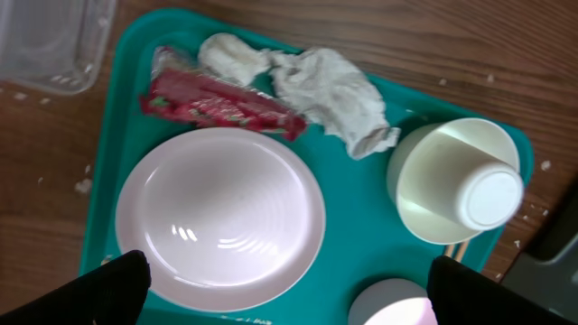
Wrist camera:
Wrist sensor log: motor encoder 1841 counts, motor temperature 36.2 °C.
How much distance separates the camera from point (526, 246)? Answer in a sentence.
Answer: The image puts point (526, 246) at a depth of 35.9 centimeters.
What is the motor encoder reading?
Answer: The motor encoder reads 1841 counts.
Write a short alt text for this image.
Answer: A teal tray on a wooden table holds a white plate, white cups, crumpled tissue and a red wrapper.
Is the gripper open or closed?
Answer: It is open.
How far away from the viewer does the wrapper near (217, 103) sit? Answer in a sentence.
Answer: The distance between the camera and the wrapper near (217, 103) comes out to 22.7 centimeters.
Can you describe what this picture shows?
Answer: Seen from above, a teal tray on a dark wooden table holds an empty white plate, some white cups, crumpled tissue and a red wrapper, with dark gripper fingers at the bottom edge.
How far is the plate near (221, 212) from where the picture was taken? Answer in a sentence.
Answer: Along the camera's viewing axis, the plate near (221, 212) is 28.0 centimeters out.
